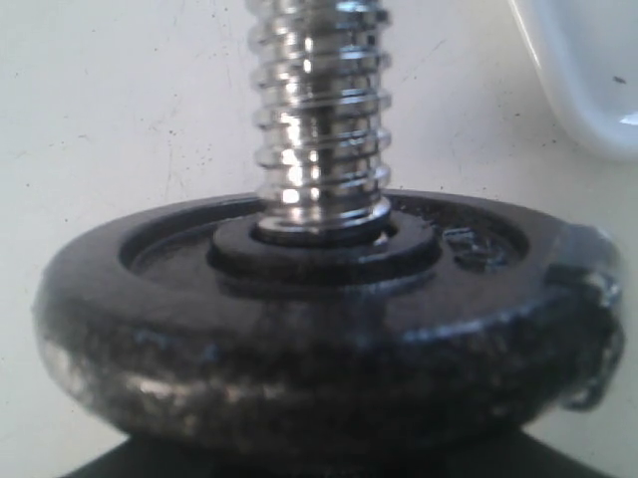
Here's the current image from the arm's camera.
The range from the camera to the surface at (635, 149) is 17 cm.
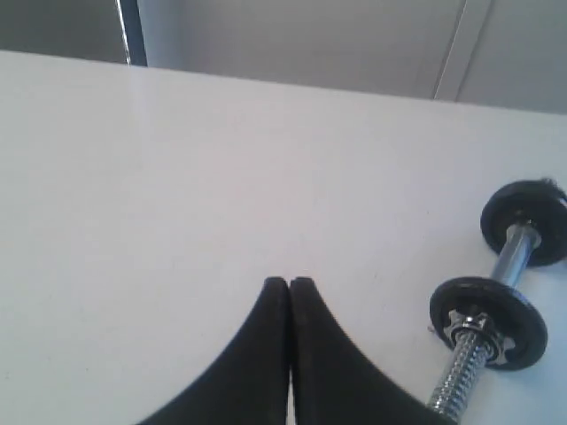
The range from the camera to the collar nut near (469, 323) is 35 cm.
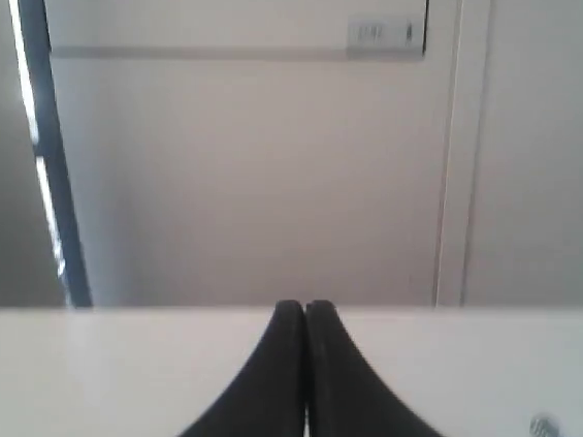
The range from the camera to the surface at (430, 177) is 109 cm.
